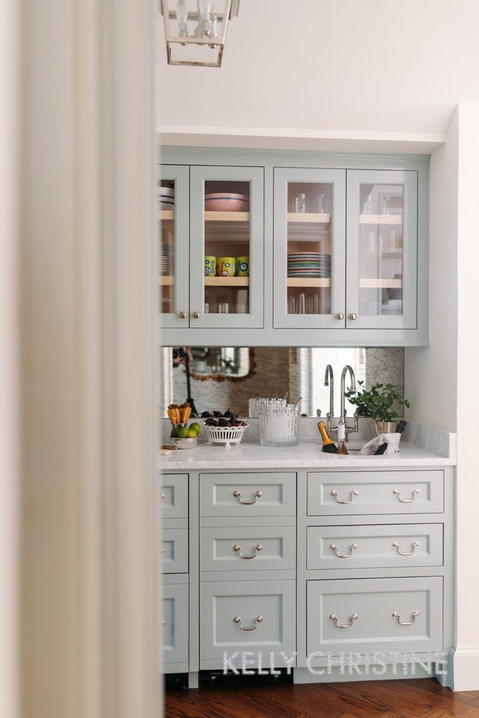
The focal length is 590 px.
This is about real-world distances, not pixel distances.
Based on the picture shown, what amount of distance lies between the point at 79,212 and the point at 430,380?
8.77ft

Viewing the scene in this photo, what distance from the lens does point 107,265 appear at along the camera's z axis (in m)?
0.32

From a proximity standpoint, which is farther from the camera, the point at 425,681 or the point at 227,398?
the point at 227,398

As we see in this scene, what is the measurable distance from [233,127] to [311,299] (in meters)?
0.83

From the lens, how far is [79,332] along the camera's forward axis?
30 cm

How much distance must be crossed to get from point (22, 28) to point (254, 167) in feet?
8.31

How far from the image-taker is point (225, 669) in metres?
2.42

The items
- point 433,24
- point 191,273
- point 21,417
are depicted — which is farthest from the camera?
point 191,273

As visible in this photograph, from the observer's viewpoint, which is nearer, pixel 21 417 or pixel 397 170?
pixel 21 417

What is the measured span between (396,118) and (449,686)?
2442 mm

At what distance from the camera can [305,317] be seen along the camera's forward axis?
8.96 ft

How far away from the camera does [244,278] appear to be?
272 centimetres

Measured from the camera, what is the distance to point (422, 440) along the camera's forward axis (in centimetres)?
283

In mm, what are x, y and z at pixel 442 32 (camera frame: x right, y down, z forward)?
(763, -1224, 2213)

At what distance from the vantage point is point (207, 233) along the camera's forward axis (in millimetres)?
2719

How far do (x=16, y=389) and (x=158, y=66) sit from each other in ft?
7.81

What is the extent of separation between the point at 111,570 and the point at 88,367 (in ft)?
0.36

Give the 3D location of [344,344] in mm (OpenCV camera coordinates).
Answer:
(491, -67, 2752)

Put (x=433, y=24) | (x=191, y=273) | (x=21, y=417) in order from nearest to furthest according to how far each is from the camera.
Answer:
(x=21, y=417) → (x=433, y=24) → (x=191, y=273)

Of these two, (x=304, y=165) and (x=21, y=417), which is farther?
(x=304, y=165)

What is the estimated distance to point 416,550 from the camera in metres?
2.51

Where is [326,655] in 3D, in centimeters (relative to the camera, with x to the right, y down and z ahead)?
(36, 124, 247)

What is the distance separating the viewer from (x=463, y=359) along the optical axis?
98.9 inches
